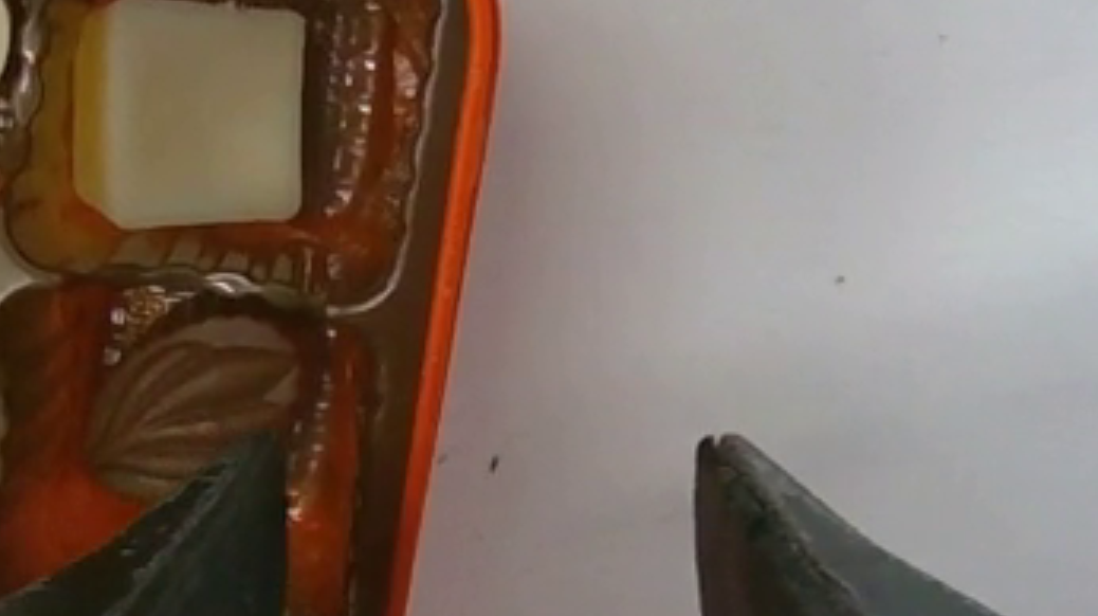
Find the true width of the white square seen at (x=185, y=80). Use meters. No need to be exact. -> Approx. 0.03 m
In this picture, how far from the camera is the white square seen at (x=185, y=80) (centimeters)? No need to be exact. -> Approx. 16 cm
